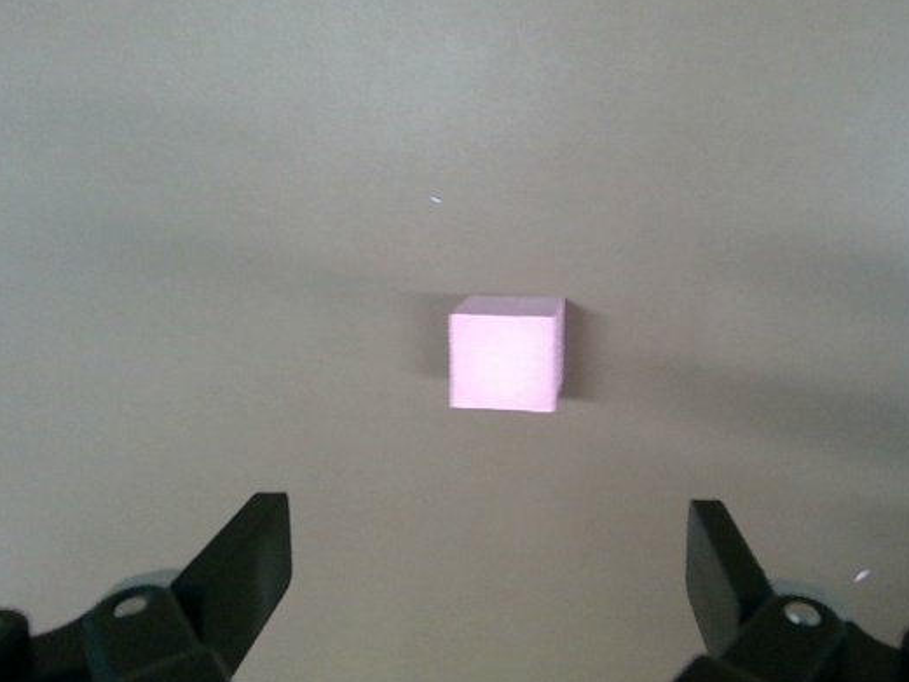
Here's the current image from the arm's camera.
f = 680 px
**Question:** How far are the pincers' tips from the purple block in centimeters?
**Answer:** 24.2 centimetres

